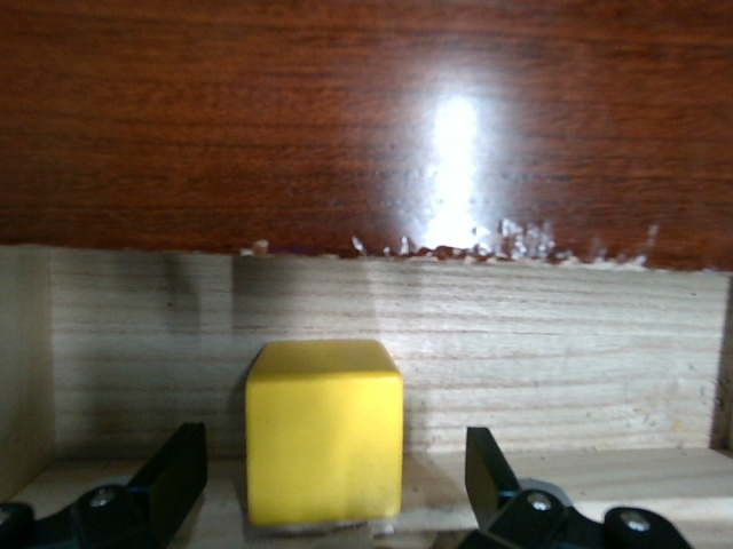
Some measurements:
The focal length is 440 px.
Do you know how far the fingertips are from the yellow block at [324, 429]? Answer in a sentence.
The yellow block at [324, 429] lies roughly 27 mm from the fingertips.
